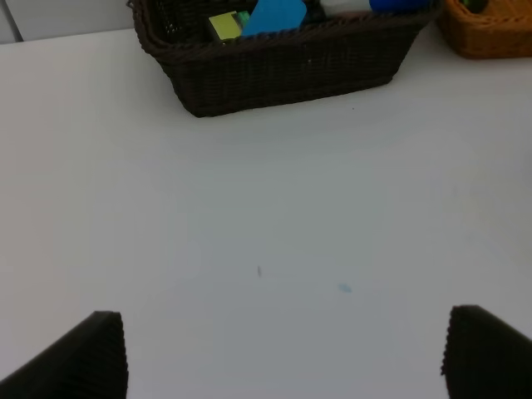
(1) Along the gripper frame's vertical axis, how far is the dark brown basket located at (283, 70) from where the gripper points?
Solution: Up 0.2 centimetres
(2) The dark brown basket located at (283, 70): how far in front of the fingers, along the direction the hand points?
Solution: Roughly 39.9 centimetres
